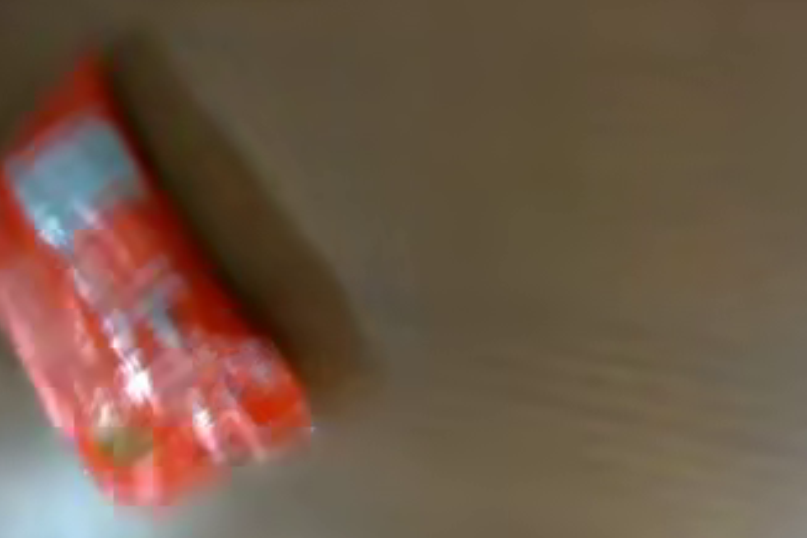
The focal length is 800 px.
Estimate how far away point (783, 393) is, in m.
0.253
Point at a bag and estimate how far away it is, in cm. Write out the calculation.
Position in the image: (169, 391)
Edges: (12, 139), (217, 470)
Apparent size = √((217 − 12)² + (470 − 139)²) = 389 px
True size ≈ 15.2 cm
Distance from the camera = focal length × true size / apparent size = 800 × 15.2 / 389 = 31.3 cm
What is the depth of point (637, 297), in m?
0.263
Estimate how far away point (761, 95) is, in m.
0.238
